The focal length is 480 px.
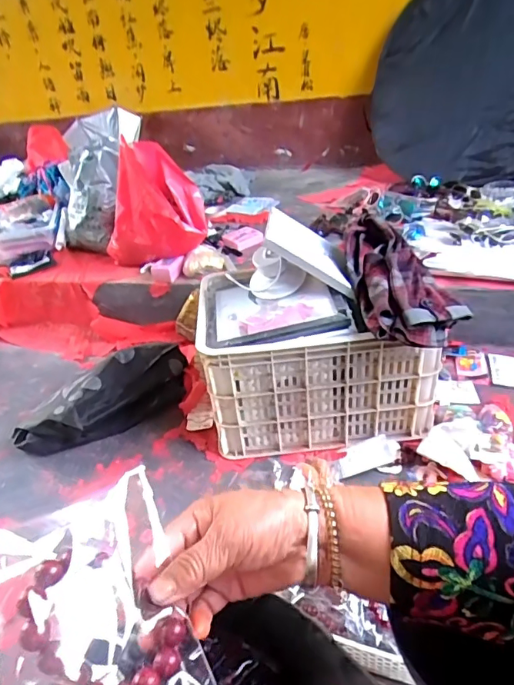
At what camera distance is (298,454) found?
3.566 ft

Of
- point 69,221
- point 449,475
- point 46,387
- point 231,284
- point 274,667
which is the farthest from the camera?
point 69,221

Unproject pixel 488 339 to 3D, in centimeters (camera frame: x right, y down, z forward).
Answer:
(63.4, -0.8, 131.9)

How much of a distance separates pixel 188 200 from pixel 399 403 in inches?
36.38

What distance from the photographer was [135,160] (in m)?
1.470

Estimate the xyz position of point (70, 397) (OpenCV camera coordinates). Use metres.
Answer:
(-0.438, 0.130, 1.129)

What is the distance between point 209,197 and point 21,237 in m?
0.840

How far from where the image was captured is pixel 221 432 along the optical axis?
3.538 feet

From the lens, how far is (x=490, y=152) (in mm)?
1916

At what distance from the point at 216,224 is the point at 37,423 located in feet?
3.461

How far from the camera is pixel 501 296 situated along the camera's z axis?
1260 millimetres

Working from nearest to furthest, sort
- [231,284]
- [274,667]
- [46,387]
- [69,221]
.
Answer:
[274,667], [231,284], [46,387], [69,221]

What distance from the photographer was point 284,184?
2.418m

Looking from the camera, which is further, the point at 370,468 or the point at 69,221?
the point at 69,221

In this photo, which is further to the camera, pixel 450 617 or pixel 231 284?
pixel 231 284

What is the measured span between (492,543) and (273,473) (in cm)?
77.1

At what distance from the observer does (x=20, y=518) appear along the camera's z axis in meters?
1.061

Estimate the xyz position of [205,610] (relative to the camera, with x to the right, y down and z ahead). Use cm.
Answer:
(-3.5, 17.9, 32.0)

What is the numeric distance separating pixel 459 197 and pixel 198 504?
70.68 inches

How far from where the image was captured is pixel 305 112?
2.588m

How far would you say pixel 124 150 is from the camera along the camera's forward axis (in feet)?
4.830

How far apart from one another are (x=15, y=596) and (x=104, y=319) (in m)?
1.457

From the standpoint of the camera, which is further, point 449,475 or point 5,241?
point 5,241
